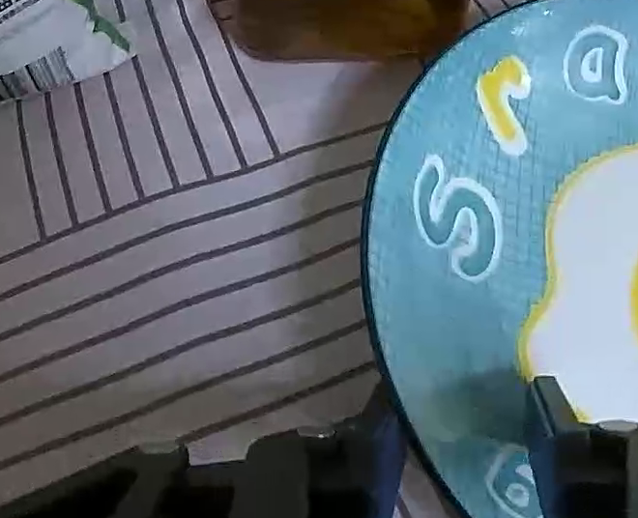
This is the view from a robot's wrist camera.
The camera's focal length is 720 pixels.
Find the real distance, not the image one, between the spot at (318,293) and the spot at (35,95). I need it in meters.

0.105

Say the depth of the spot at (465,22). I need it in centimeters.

23.4

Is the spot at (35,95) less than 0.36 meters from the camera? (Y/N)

Y

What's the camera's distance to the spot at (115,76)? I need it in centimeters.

21.5

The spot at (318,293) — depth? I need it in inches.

7.4

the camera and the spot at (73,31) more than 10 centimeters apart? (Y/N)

Y

